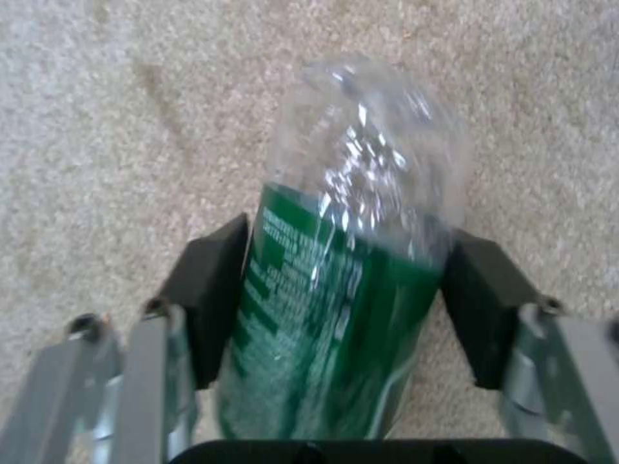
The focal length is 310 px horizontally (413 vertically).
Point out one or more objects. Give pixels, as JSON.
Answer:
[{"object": "clear bottle", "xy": [342, 258]}]

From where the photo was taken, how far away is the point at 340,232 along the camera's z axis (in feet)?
0.286
